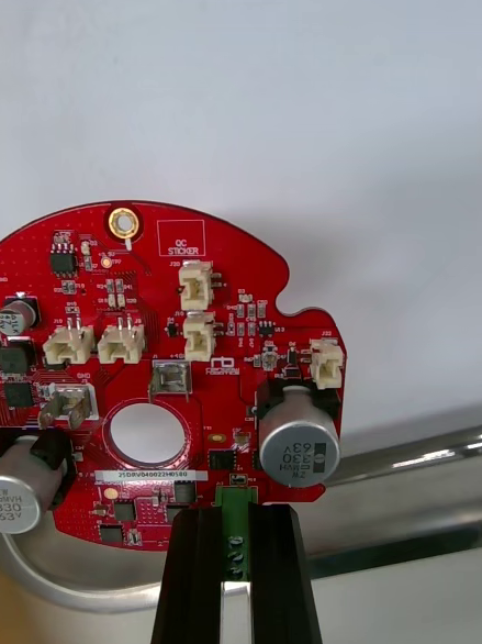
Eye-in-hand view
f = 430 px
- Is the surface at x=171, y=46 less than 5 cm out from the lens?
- no
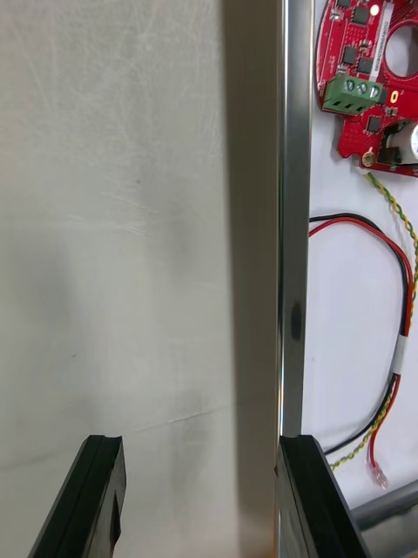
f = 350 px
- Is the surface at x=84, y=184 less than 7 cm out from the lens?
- no
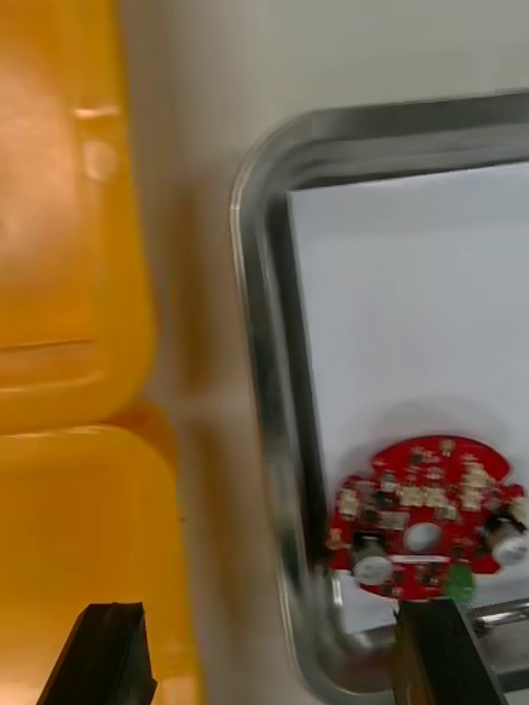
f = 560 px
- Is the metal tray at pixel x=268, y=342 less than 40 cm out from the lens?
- yes
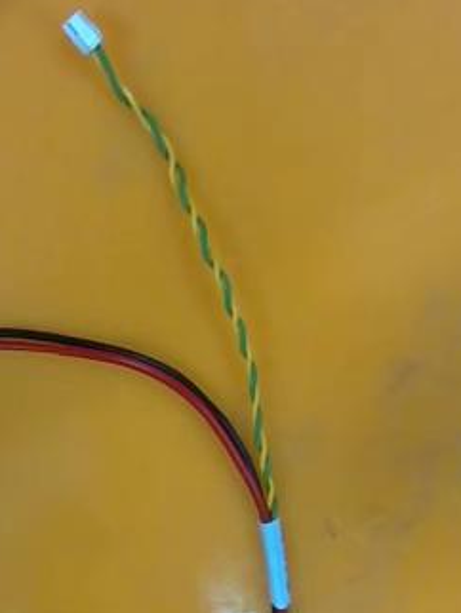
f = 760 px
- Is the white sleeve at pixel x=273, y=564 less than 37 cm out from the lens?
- yes
